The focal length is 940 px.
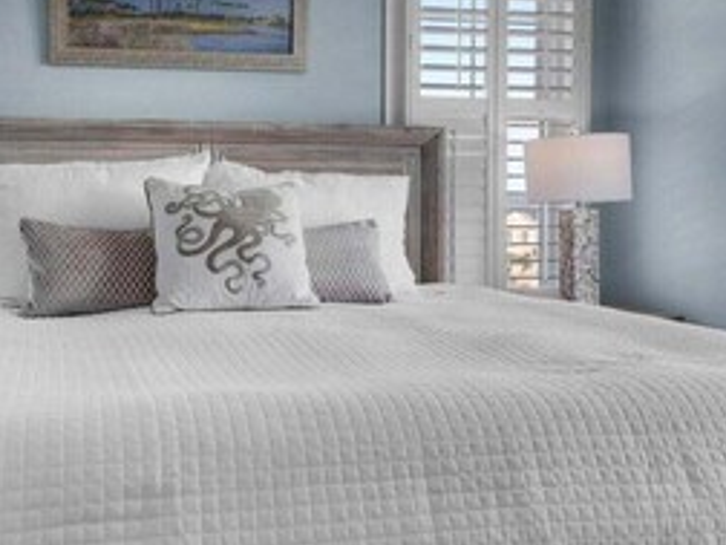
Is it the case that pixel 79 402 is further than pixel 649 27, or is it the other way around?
pixel 649 27

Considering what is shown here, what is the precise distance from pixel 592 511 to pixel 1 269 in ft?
6.10

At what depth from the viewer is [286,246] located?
260 centimetres

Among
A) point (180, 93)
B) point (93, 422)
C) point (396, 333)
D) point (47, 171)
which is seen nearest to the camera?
point (93, 422)

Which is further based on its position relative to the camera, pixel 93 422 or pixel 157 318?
pixel 157 318

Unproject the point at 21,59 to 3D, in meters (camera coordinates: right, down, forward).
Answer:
(-1.21, -0.75, 3.14)

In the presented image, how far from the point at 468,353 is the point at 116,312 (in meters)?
1.05

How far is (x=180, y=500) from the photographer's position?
1.25 meters

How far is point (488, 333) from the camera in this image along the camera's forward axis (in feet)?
6.78

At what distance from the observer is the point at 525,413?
1.50 meters

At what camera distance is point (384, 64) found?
3.62 metres

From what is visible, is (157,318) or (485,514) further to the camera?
(157,318)

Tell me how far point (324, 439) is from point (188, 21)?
2.34 m

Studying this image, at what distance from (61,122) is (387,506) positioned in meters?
2.21

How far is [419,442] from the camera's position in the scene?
4.62 ft

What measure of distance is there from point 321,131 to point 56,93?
0.97 meters

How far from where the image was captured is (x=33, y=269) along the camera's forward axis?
8.07 feet

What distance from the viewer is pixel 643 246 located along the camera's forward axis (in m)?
3.93

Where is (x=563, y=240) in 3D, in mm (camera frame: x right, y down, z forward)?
(725, -129, 3648)

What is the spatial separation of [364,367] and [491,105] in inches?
90.8

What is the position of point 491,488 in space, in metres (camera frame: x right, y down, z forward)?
(0.17, 0.31, 1.43)

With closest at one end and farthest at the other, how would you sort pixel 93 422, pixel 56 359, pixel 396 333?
pixel 93 422
pixel 56 359
pixel 396 333

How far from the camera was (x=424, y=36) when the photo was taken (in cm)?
366
